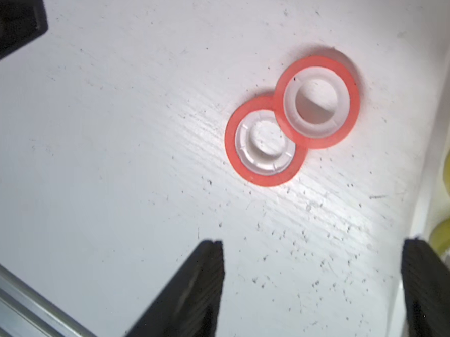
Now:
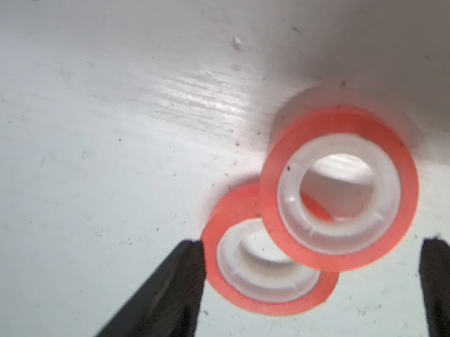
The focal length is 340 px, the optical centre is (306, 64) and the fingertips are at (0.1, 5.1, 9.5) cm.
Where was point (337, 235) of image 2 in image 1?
[310, 128]
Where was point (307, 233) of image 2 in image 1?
[294, 120]
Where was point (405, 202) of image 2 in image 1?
[351, 115]
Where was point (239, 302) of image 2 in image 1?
[238, 169]
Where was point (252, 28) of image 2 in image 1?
[296, 6]
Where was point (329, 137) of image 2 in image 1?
[317, 69]
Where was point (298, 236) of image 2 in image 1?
[290, 120]
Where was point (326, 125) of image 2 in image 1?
[318, 62]
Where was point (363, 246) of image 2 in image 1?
[324, 136]
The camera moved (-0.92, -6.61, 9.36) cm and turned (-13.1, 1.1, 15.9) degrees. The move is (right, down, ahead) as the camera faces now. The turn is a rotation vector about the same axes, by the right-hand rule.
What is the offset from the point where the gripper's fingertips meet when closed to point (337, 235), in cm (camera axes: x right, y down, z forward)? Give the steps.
In image 1: (310, 128)
Lens distortion: small
Without the rotation = (310, 128) rotated by (13.1, -1.1, -15.9) degrees = (310, 48)
Shift in y = 48 - 235 = -187 px
Pixels from centre = 48 - 64 = -16 px
Depth = (focal length * move down - pixels from centre * move ahead) / shift = (340 * (-6.61) - (-16) * 9.36) / (-187) = (-2247.4 - (-149.76)) / (-187) = -2097.64 / (-187) = 11.2 cm
Right of the camera ~ 1.0 cm
Down from the camera ~ 5.3 cm
Offset = (right, down, depth) - fingertips = (1.0, 5.3, 11.2) - (0.1, 5.1, 9.5) = (0.9, 0.2, 1.7) cm
Between the fingers? maybe
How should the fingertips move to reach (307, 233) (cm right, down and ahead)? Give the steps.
In image 1: (294, 120)
Lens distortion: small
Without the rotation = (294, 120) rotated by (13.1, -1.1, -15.9) degrees = (293, 45)
Shift in y = 45 - 233 = -188 px
Pixels from centre = 45 - 64 = -19 px
Depth = (focal length * move down - pixels from centre * move ahead) / shift = (340 * (-6.61) - (-19) * 9.36) / (-188) = (-2247.4 - (-177.84)) / (-188) = -2069.56 / (-188) = 11.0 cm
Right of the camera ~ 0.0 cm
Down from the camera ~ 5.1 cm
Offset = (right, down, depth) - fingertips = (0.0, 5.1, 11.0) - (0.1, 5.1, 9.5) = (-0.1, 0.0, 1.5) cm
Between the fingers? maybe
